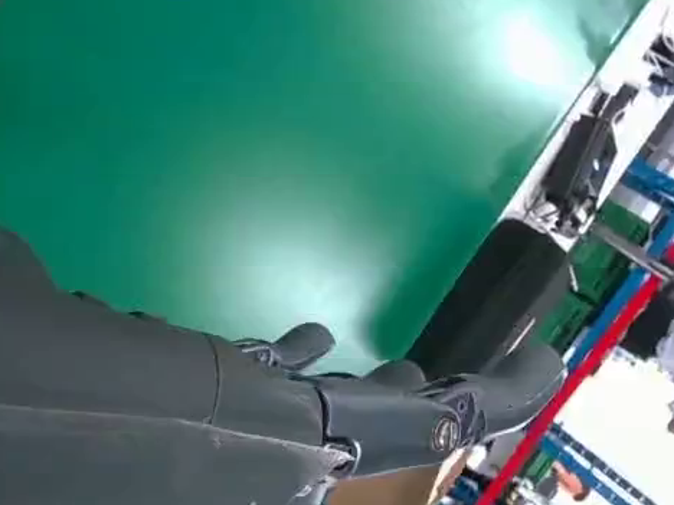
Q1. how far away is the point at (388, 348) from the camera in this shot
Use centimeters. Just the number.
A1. 80.2

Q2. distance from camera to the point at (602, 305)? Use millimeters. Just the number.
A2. 2486

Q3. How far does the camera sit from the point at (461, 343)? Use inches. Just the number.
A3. 32.0

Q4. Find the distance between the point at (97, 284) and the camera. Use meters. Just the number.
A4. 0.367

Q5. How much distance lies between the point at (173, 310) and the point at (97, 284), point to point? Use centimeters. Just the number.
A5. 7.5

